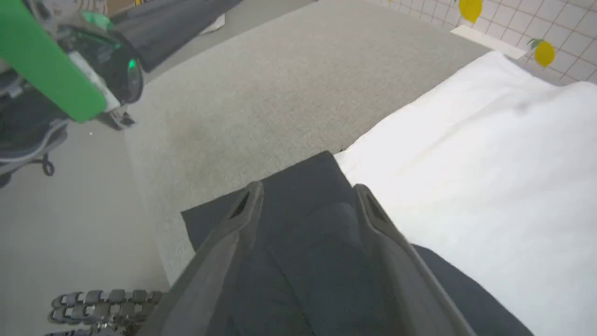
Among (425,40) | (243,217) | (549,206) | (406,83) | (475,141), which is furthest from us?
(425,40)

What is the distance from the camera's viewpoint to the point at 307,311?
14.5 cm

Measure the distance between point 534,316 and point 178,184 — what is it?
0.275m

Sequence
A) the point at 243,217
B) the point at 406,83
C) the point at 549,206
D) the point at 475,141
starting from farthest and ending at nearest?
1. the point at 406,83
2. the point at 475,141
3. the point at 549,206
4. the point at 243,217

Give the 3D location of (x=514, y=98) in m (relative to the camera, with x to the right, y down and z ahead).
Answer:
(0.193, -0.062, 0.199)

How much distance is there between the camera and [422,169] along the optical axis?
175 millimetres

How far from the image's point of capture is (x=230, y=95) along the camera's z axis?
26.5 cm

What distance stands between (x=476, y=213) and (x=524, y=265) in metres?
0.039

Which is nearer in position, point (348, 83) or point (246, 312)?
point (246, 312)

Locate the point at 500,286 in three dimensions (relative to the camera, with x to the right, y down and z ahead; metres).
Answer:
(0.120, 0.071, 0.132)

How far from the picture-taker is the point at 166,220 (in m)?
0.201

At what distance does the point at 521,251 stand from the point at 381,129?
125 mm

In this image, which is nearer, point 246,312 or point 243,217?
point 243,217

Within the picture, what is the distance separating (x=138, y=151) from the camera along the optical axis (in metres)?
0.250

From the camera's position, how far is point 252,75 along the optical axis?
27.7cm

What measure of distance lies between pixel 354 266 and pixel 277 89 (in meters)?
0.193

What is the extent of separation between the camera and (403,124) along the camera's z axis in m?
0.198

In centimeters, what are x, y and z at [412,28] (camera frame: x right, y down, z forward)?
(14.3, -17.4, 28.3)

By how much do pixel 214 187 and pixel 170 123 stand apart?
117 mm

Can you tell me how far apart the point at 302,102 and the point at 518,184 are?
189mm

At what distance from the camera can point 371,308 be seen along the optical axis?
0.459 ft

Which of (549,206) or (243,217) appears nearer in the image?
(243,217)

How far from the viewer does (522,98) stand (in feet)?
0.647
